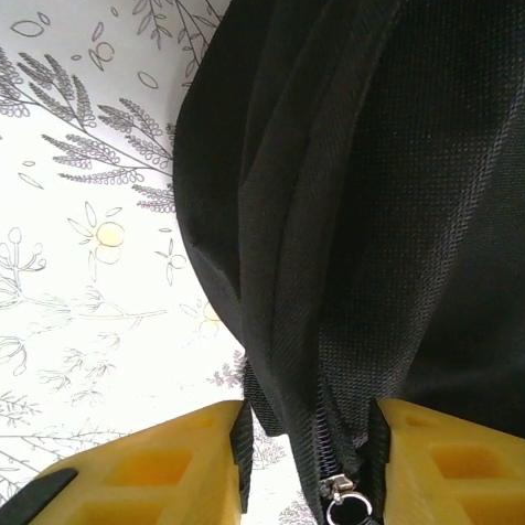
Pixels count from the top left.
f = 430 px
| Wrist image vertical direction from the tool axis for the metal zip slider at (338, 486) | down |
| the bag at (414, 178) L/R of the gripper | right |
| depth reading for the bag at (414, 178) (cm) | 8.6 |
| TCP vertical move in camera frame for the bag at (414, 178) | up |
